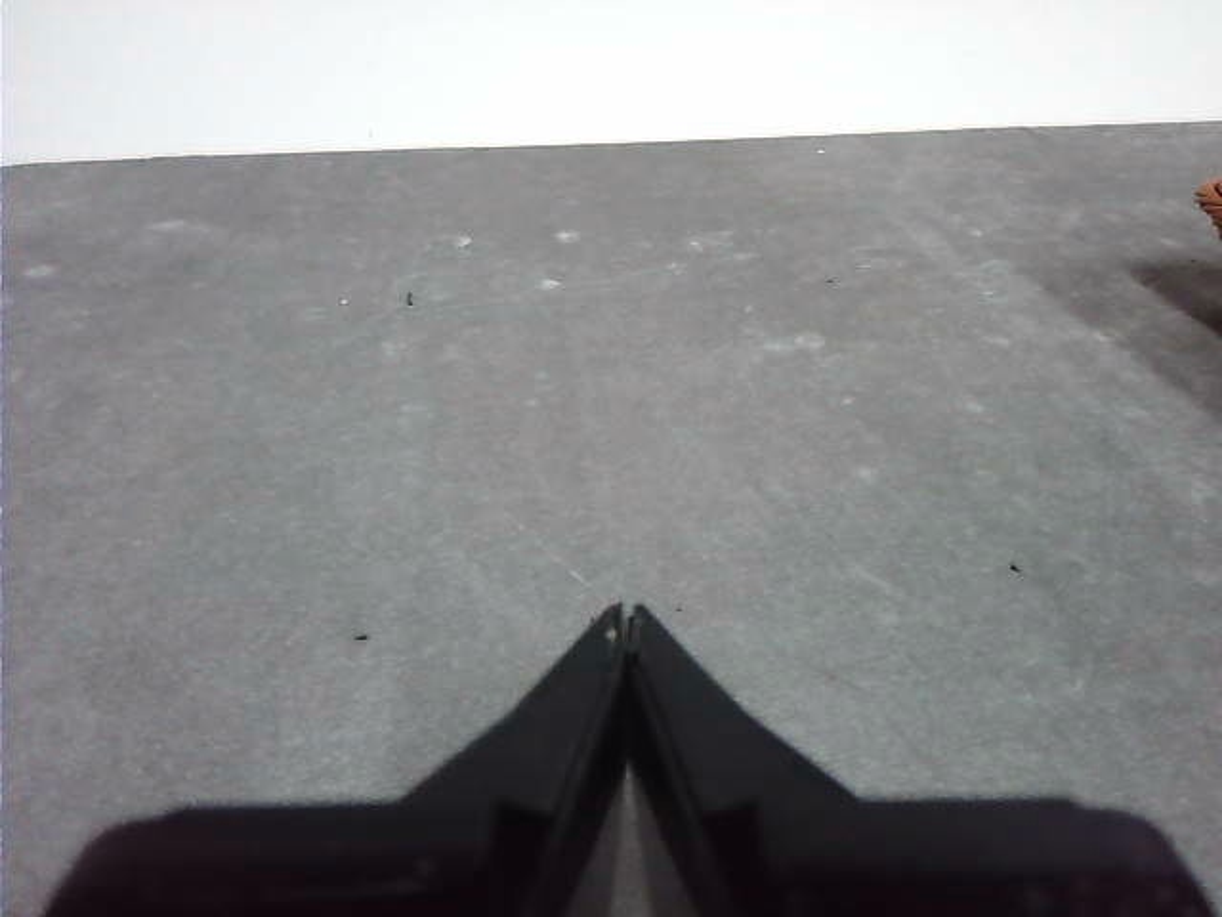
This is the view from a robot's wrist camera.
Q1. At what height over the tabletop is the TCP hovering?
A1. 101 millimeters

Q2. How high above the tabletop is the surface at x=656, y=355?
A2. 0 millimeters

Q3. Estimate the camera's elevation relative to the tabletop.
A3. 201 millimeters

